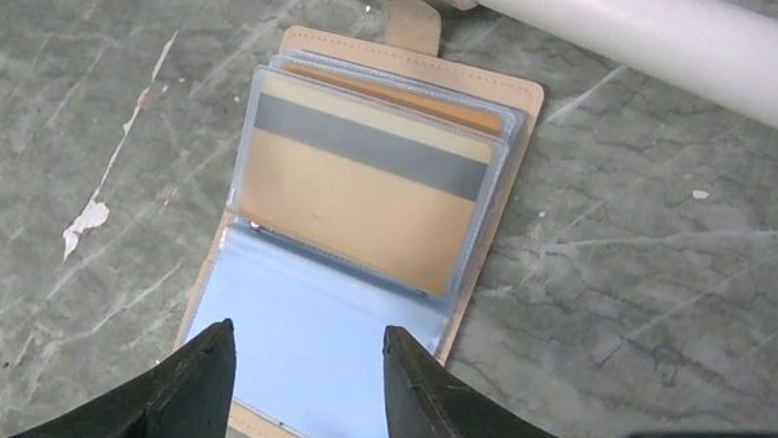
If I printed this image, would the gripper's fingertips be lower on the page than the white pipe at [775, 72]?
Yes.
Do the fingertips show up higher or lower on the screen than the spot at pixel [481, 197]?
In the image, the fingertips appear lower than the spot at pixel [481, 197].
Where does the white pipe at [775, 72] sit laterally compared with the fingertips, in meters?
Something like 0.130 meters to the right.
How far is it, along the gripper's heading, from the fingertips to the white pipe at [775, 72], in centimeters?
Around 6.3 centimeters to go.
